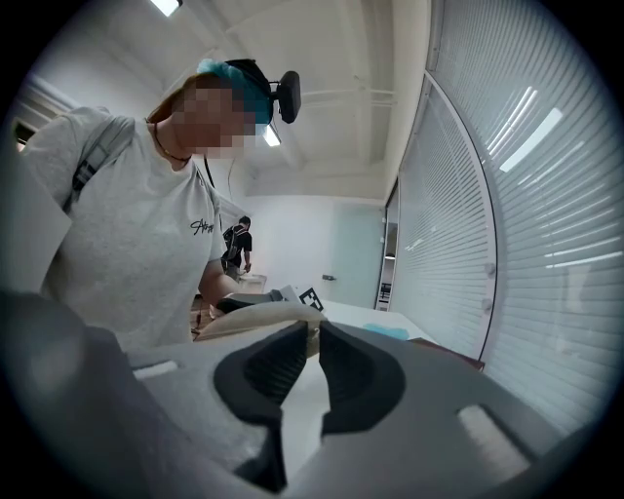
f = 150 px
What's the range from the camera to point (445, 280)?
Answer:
51.4 cm
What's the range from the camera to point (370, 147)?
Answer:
231.5 cm
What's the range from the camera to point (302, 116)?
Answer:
207.9 cm
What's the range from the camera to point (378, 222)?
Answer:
236.3 cm
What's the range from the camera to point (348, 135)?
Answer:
235.0 cm
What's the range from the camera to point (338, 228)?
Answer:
254.2 cm
